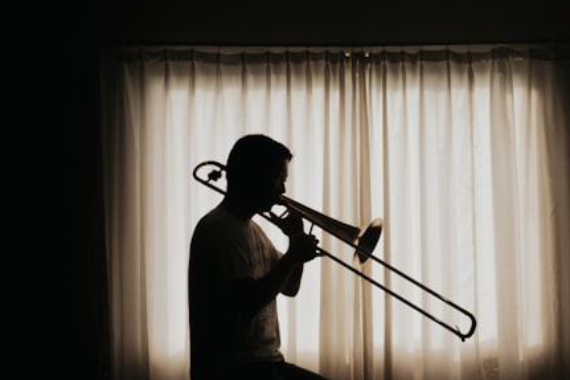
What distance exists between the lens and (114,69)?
3.83 meters

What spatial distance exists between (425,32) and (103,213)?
5.21ft

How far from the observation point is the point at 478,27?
381 centimetres

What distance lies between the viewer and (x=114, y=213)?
148 inches

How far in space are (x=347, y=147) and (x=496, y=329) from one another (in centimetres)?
98

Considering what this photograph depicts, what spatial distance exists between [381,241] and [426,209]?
231 millimetres

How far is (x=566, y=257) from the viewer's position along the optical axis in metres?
3.65

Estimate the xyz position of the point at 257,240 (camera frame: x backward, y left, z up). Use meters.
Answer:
(-3.07, 0.10, -0.18)

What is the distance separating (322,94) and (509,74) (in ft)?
2.65

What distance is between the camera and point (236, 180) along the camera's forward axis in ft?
9.92

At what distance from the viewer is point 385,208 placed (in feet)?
12.1

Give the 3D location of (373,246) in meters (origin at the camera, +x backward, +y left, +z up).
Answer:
(-3.17, -0.32, -0.21)

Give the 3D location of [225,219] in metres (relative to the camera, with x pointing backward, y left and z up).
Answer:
(-2.93, 0.20, -0.10)

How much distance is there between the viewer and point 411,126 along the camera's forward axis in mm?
3746

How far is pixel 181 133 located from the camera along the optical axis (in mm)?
3777

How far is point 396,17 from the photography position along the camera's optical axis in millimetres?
3827

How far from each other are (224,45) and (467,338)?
5.26 ft

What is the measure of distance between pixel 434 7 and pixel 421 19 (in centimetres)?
8
